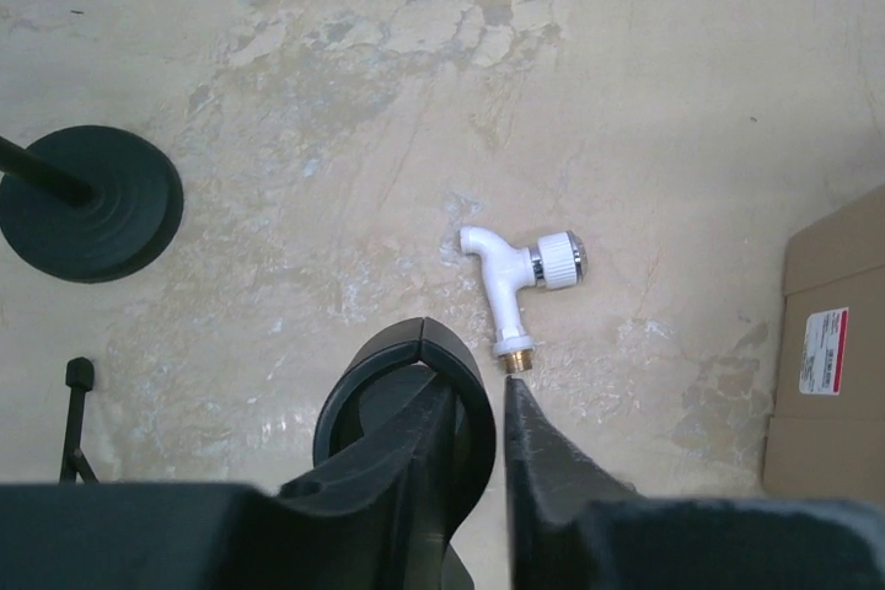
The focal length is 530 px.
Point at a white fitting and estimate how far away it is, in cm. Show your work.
Pixel: (548, 264)
Endpoints: (487, 291), (585, 261)
Size in the image = √((585 - 487)² + (291 - 261)²) = 102 px
Real size ≈ 6.9 cm
Depth = focal length × real size / size in the image = 530 × 6.9 / 102 = 35.9 cm
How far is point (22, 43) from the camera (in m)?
0.377
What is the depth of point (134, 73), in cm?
38.3
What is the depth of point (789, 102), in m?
0.442
